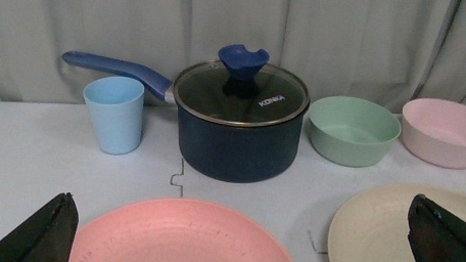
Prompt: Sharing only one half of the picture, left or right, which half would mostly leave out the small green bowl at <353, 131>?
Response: left

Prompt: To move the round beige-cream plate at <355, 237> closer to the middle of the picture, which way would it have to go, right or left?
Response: left

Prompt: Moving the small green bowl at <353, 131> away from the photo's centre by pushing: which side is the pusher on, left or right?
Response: left

